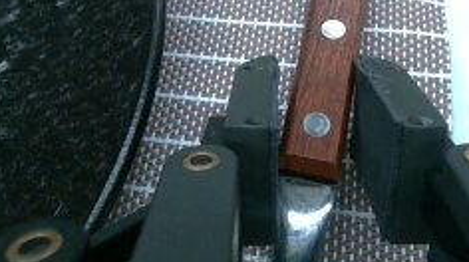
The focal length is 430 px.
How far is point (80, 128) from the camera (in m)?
0.090
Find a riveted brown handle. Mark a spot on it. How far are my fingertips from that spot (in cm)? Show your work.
Where the fingertips would meet: pixel (319, 130), depth ~ 11.2 cm
Riveted brown handle: pixel (322, 90), depth ~ 9.3 cm
Ahead = object depth - fingertip depth = 9.3 - 11.2 = -1.9 cm
Right of the fingertips ~ -0.1 cm
Down from the fingertips ~ -1.0 cm
Total distance = sqrt(ahead**2 + right**2 + down**2) = sqrt((-1.9)**2 + (-0.1)**2 + (-1.0)**2) = 2.1 cm
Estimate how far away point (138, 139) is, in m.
0.086
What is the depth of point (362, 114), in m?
0.091
